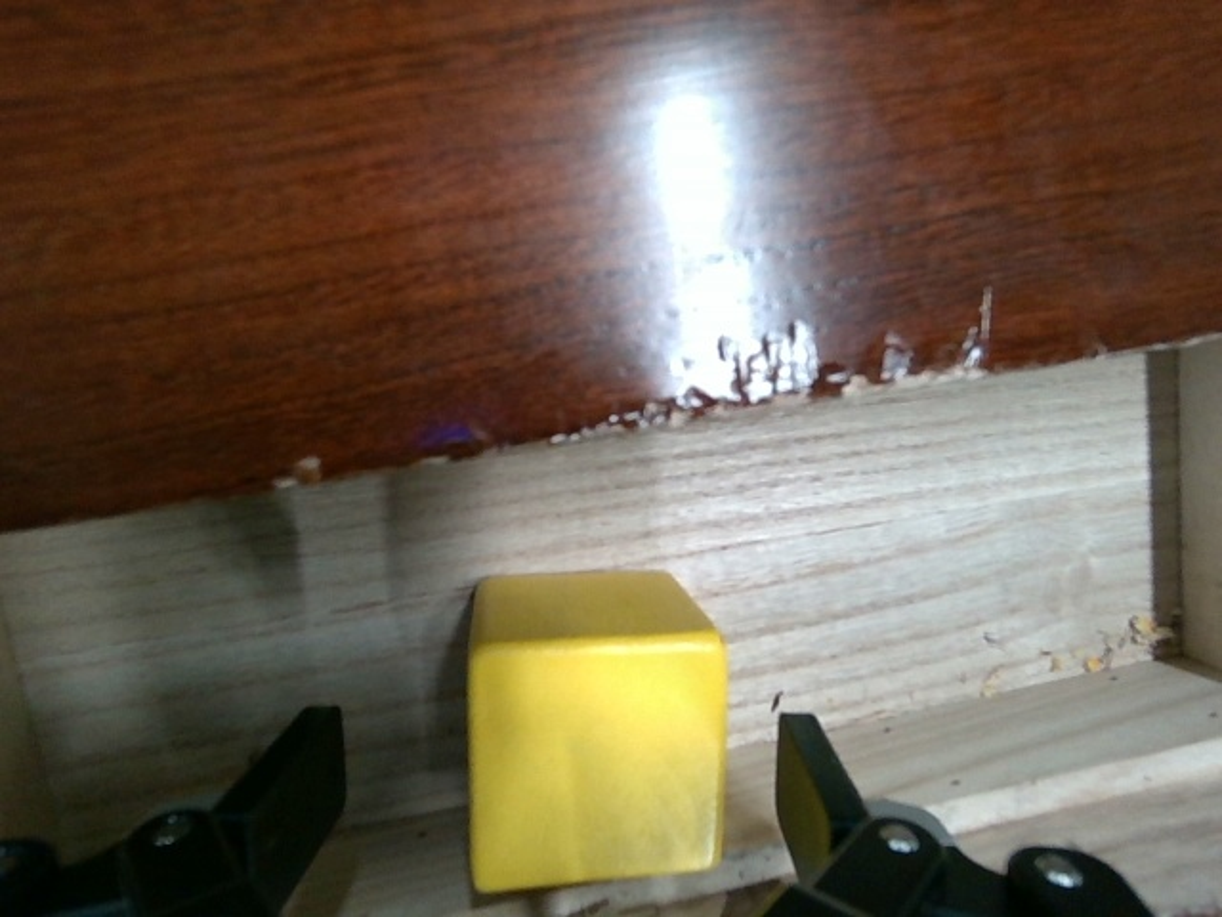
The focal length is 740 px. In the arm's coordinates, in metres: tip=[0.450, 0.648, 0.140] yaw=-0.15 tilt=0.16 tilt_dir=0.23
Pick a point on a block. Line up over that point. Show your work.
Block: at (596, 726)
Going straight down, the gripper lands at: (567, 730)
Error right in the image ≈ 0.004 m
Error up in the image ≈ 0.010 m
Image right, in the arm's axes = (cos(yaw), sin(yaw)) = (cos(-0.15), sin(-0.15)) = (0.989, -0.149)
Image up, in the arm's axes = (-sin(yaw), cos(yaw)) = (0.149, 0.989)
Move = error right · image right + error up · image up = 0.004 · (0.989, -0.149) + 0.010 · (0.149, 0.989) = (0.005, 0.009) m
Goal = tip + move = (0.450, 0.648) + (0.005, 0.009) = (0.455, 0.657) m
Length of the move = √(0.005² + 0.009²) = 0.010 m
Lined up already (within 0.02 m)? 0.010 < 0.02, so yes
